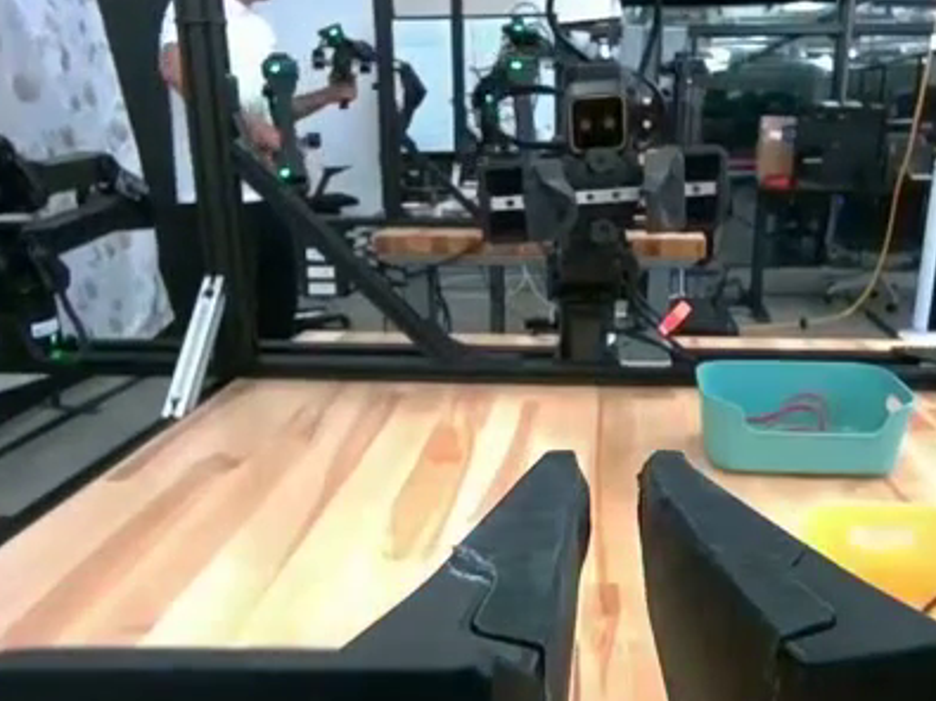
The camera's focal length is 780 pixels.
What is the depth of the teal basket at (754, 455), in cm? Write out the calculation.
Real size ≈ 14.3 cm
Edge pixels: (703, 414), (909, 421)
Size in the image = √((909 - 703)² + (421 - 414)²) = 206 px
Depth = focal length · real size / size in the image = 780 · 14.3 / 206 = 54.1 cm
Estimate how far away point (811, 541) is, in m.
0.399
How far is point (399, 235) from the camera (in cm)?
181.8
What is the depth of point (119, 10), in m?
3.083
